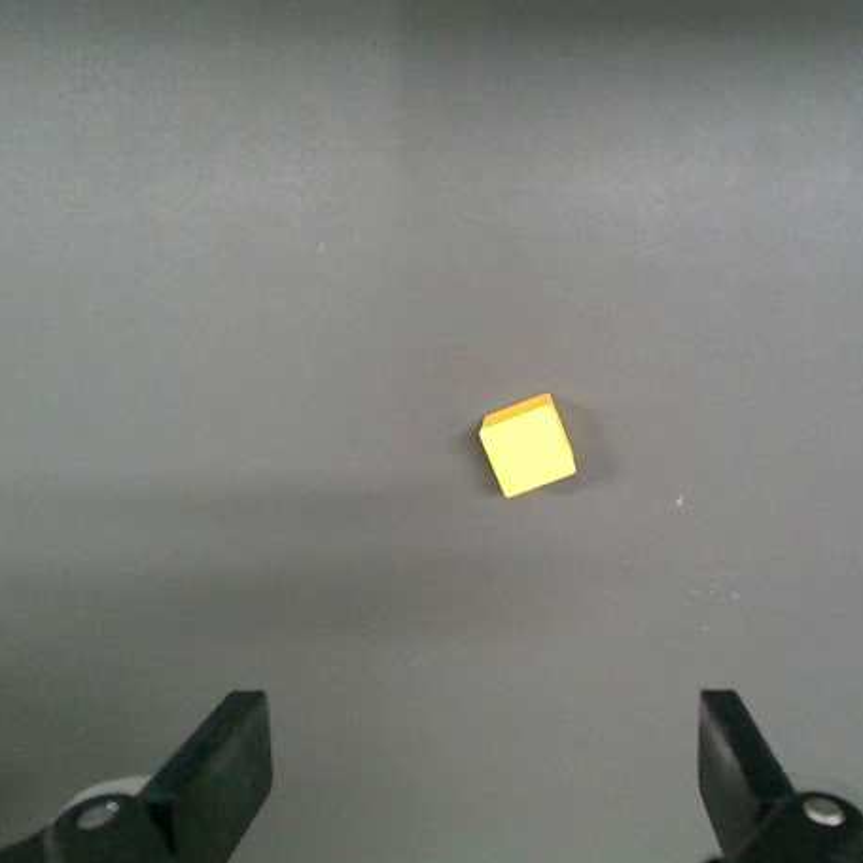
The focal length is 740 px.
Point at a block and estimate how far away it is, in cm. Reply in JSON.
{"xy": [528, 447], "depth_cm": 48.0}
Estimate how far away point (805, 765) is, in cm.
59.0
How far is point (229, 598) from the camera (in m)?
0.564
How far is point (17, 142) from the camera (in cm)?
48.7
